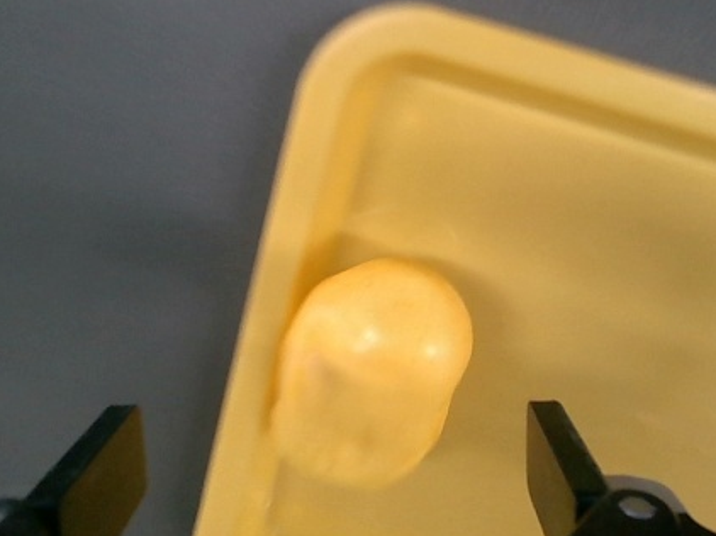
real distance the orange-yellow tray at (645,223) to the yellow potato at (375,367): 11.2 centimetres.
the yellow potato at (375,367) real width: 6.1 centimetres.
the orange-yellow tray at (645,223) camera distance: 23.8 centimetres.
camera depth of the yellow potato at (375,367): 20.7 centimetres.
